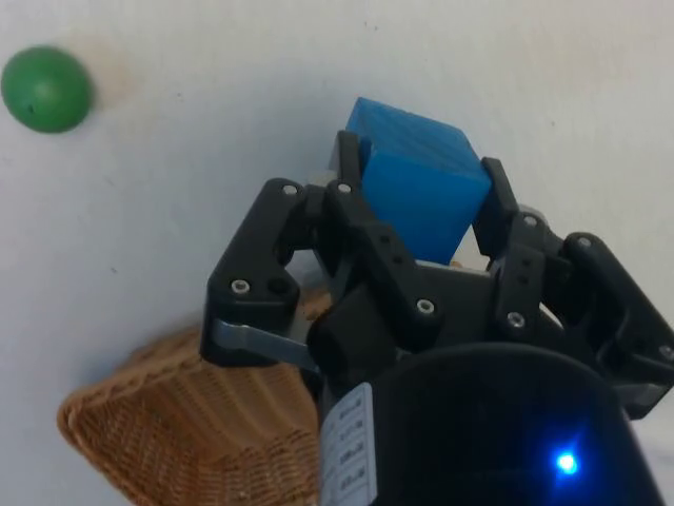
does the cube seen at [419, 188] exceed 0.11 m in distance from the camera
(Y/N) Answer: Y
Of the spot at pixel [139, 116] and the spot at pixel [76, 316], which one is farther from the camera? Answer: spot at pixel [76, 316]
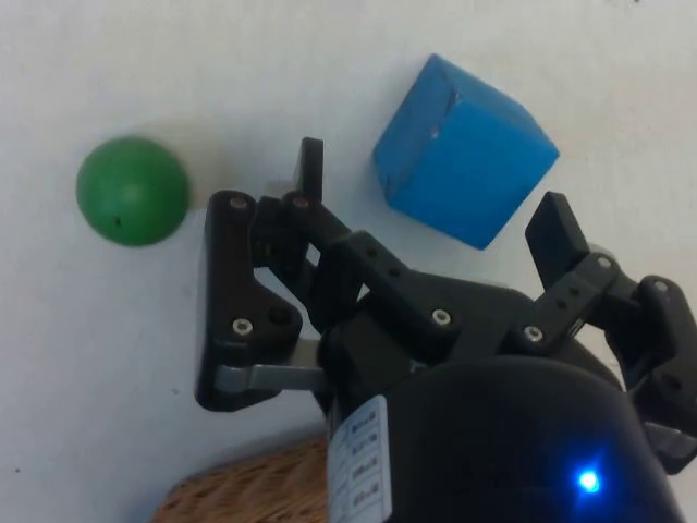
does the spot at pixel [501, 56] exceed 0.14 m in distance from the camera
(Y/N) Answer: Y
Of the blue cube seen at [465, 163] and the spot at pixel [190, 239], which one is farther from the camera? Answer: spot at pixel [190, 239]
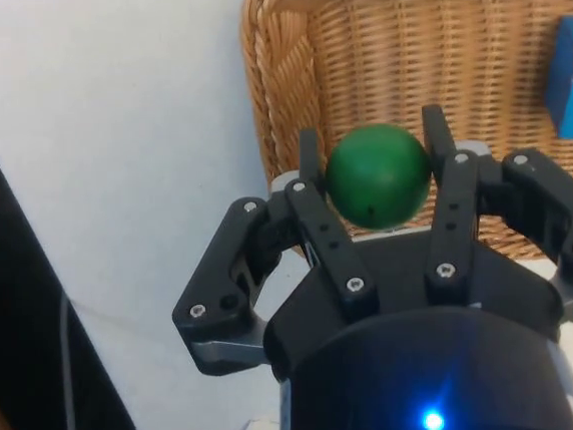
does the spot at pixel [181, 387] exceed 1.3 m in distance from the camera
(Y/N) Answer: N
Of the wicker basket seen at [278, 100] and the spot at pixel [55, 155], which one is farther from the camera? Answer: spot at pixel [55, 155]
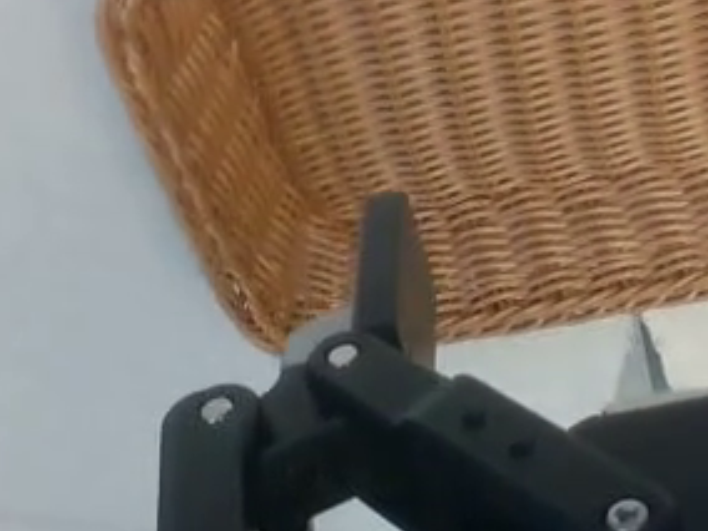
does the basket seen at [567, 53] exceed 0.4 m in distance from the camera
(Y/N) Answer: Y
